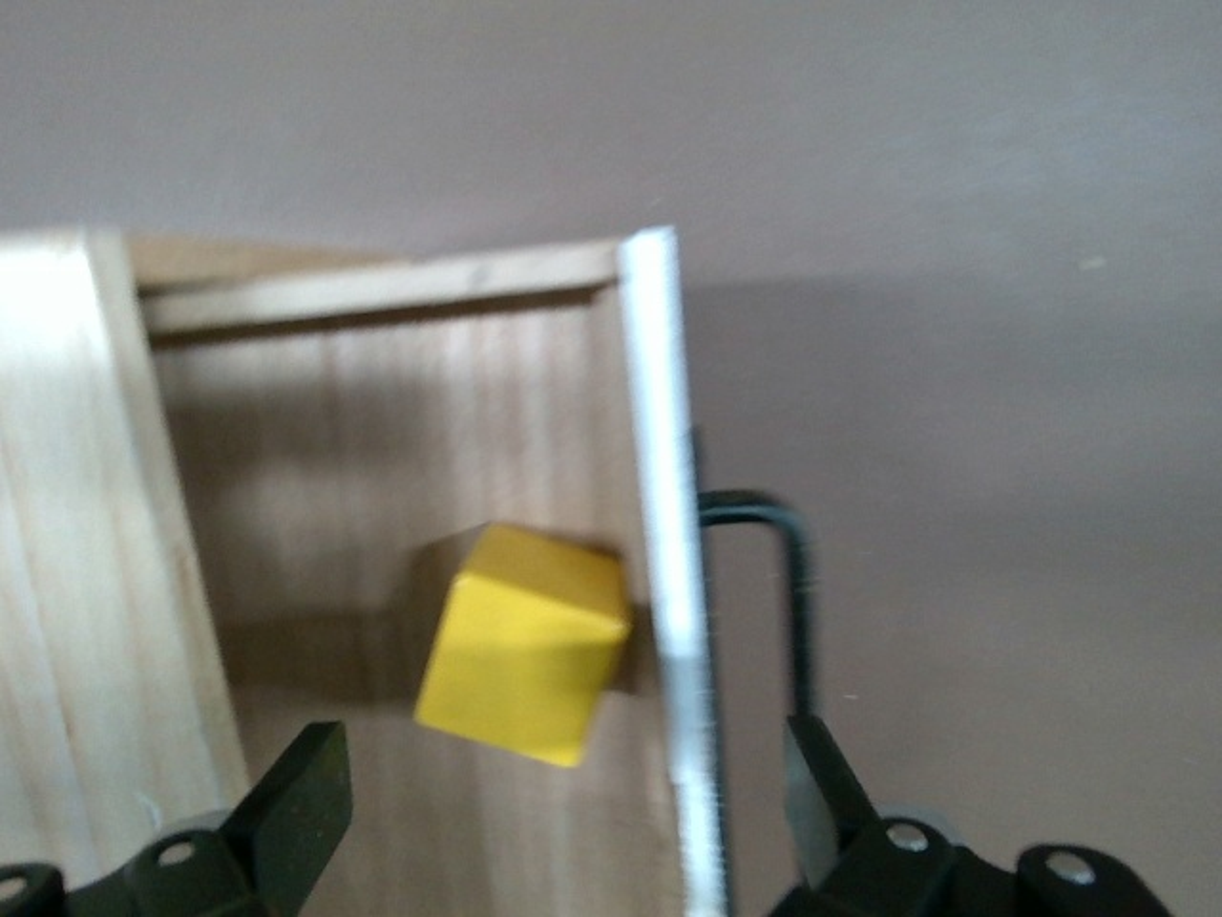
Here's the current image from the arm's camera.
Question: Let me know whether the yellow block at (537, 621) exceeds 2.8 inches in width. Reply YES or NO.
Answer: NO

